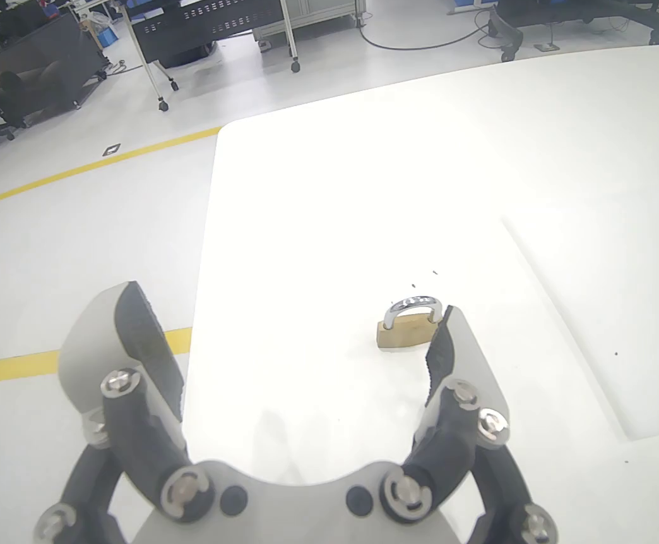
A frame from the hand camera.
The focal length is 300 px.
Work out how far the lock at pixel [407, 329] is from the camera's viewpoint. about 21.4 centimeters
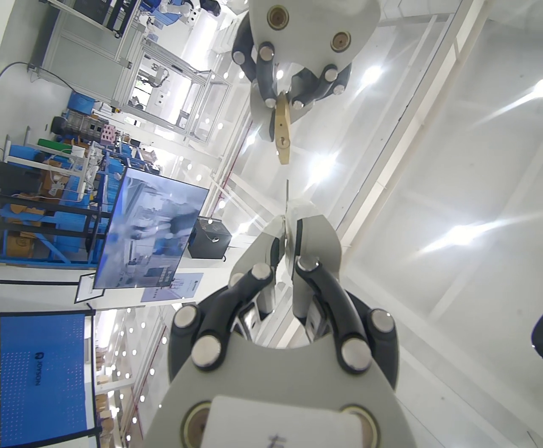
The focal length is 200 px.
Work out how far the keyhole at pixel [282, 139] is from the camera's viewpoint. about 16.3 centimeters
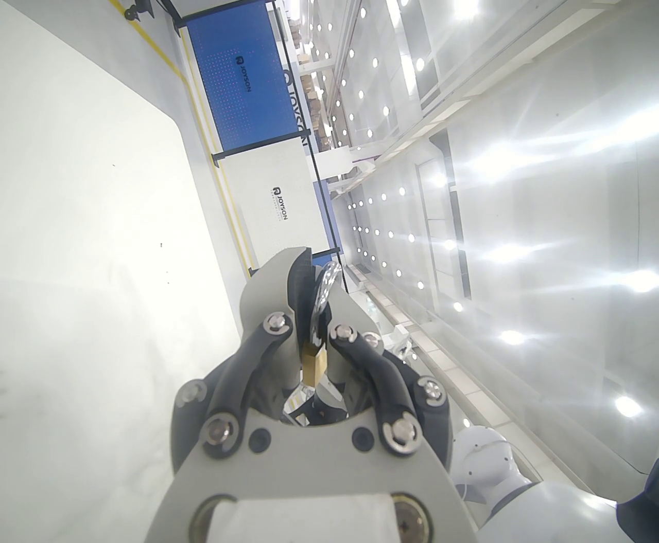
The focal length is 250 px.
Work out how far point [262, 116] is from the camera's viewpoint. about 287.5 centimeters
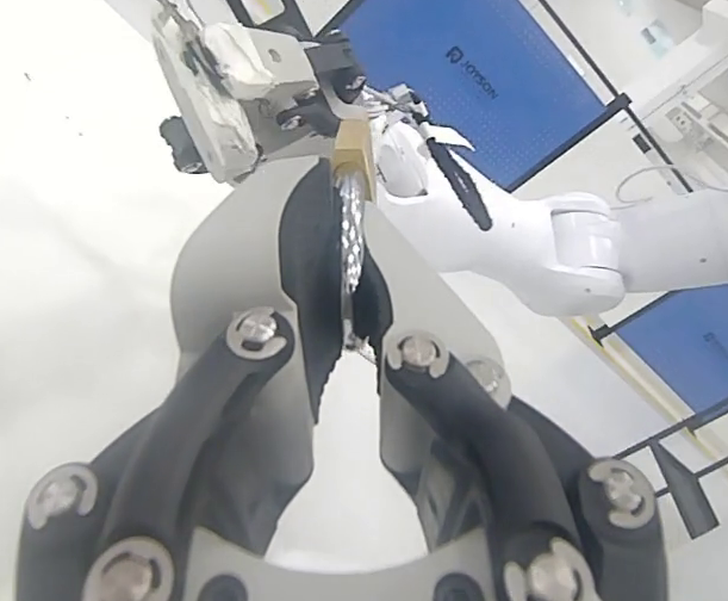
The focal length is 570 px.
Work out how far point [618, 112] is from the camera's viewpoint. about 321.1 centimeters
